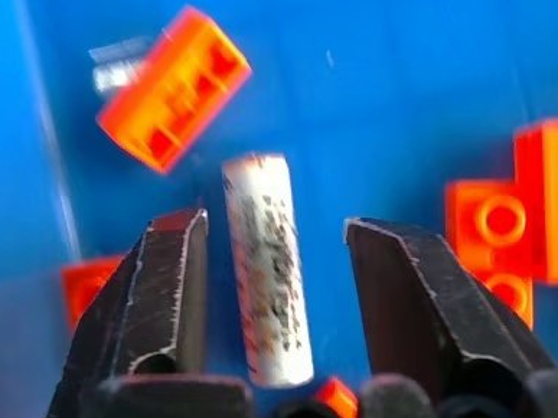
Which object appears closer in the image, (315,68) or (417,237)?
(417,237)

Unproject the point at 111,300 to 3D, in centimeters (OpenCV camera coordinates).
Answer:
(-2.3, 1.3, 7.8)

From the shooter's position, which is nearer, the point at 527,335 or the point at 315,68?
the point at 527,335

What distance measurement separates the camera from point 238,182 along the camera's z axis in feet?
0.428

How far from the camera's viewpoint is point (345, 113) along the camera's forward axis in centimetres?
14.2

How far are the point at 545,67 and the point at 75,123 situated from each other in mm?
117

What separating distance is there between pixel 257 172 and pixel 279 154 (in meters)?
0.014

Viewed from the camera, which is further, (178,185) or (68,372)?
(178,185)

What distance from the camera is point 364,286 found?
0.125 meters

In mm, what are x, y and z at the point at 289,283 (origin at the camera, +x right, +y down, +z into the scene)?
(2, 17, 131)

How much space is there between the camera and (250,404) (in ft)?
0.197

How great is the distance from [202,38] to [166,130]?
2.1 centimetres

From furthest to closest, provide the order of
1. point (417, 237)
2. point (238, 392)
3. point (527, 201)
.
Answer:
point (527, 201) → point (417, 237) → point (238, 392)

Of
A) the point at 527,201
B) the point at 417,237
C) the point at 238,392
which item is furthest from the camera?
the point at 527,201

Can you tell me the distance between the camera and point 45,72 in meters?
0.136

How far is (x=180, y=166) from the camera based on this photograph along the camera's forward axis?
140 mm

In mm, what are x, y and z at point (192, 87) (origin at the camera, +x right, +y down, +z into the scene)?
(-19, -27, 126)

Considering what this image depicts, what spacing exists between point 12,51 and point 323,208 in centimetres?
8.3

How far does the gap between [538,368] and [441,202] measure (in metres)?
0.078

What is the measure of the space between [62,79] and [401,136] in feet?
0.278

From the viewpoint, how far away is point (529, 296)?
130 millimetres

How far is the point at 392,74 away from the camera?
0.470 ft

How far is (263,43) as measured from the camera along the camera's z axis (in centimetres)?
14.1
